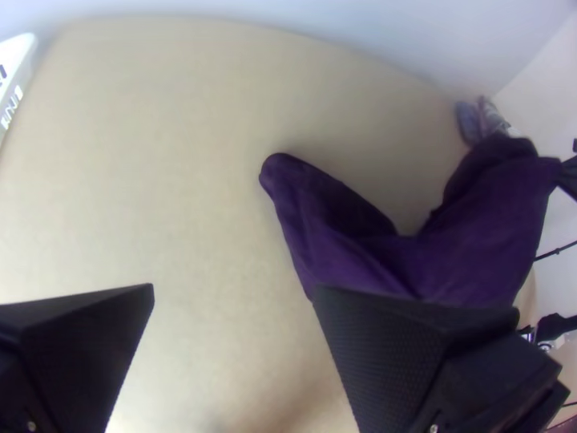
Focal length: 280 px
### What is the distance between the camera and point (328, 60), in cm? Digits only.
46.3

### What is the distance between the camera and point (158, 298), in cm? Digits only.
22.4

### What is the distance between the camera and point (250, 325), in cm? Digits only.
24.9

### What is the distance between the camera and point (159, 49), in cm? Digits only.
33.1

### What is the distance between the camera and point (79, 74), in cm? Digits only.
26.7

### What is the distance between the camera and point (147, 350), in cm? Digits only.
20.3

